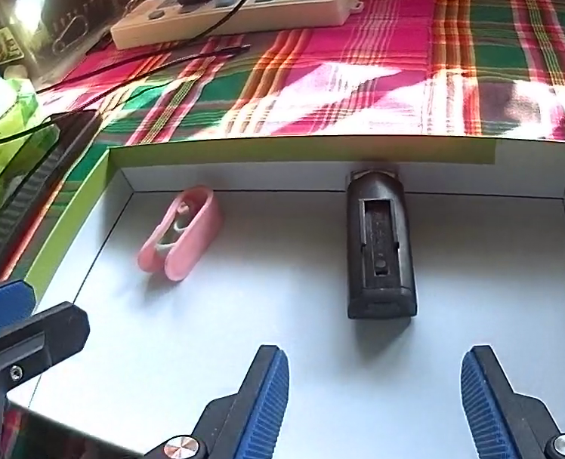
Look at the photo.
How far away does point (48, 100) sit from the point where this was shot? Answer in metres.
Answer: 0.416
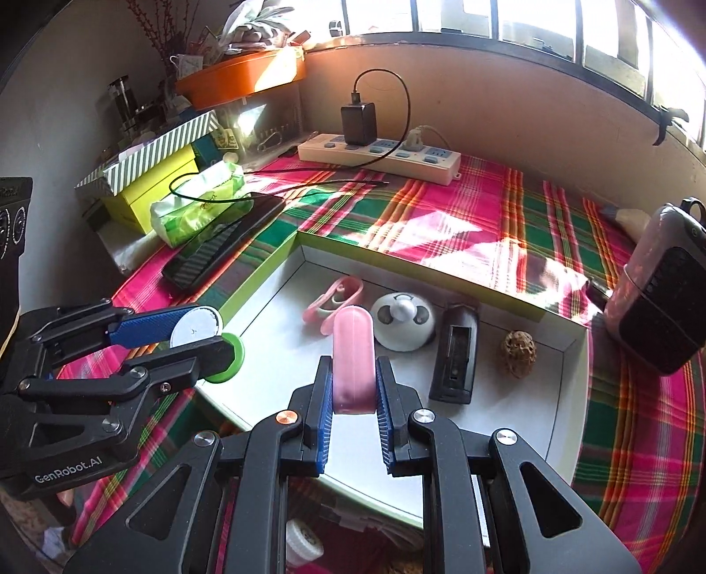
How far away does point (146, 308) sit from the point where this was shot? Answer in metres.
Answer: 0.236
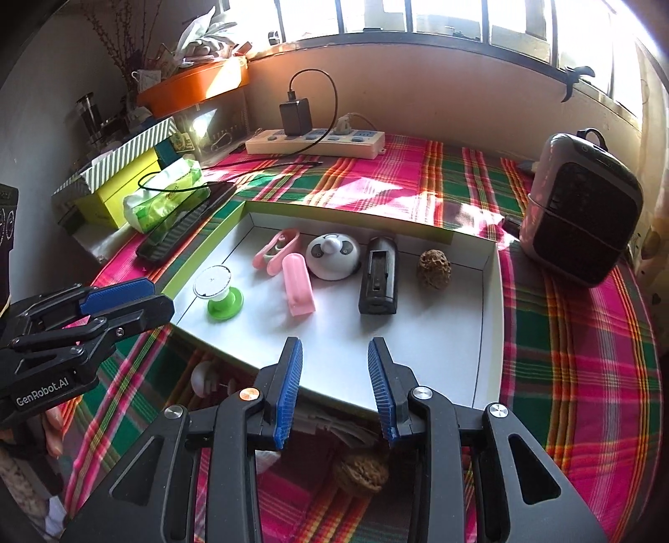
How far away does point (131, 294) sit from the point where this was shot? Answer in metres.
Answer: 0.138
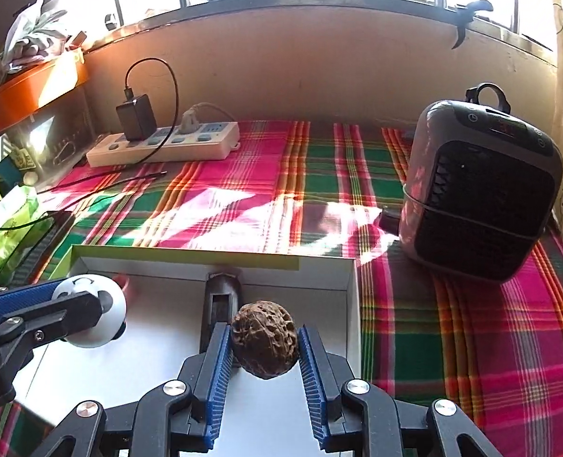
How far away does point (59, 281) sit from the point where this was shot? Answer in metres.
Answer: 0.131
